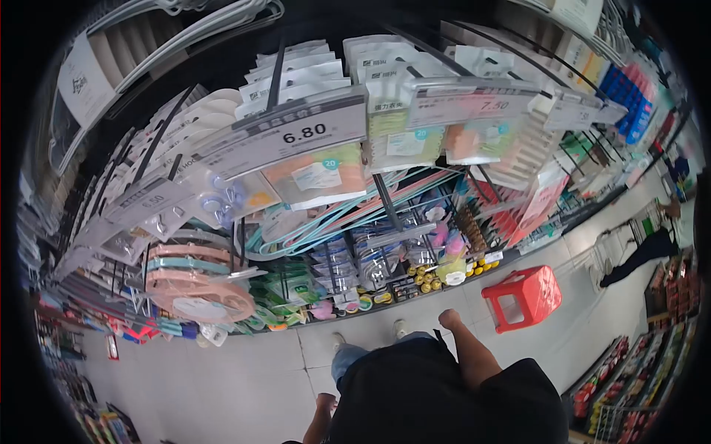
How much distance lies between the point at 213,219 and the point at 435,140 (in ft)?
1.07

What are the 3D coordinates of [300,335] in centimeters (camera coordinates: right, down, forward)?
(-46.4, 78.5, 142.7)

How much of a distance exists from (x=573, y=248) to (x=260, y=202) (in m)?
2.49

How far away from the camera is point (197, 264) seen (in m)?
0.41

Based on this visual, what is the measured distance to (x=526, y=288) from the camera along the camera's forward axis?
1.02 m

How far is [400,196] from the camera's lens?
691mm

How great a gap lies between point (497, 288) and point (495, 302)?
4.64 inches

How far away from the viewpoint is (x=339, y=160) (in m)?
0.25

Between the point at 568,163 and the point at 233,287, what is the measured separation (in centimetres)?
87.3

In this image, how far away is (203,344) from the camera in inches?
44.58

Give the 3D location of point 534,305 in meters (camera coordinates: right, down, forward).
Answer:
(0.988, 0.473, 0.992)

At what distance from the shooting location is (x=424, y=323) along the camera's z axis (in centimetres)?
139.0

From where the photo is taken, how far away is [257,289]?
0.80 m

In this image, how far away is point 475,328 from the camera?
4.606 feet

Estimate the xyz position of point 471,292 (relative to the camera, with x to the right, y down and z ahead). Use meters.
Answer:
(0.748, 0.478, 1.427)

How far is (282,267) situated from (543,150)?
858 millimetres

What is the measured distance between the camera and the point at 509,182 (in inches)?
16.14
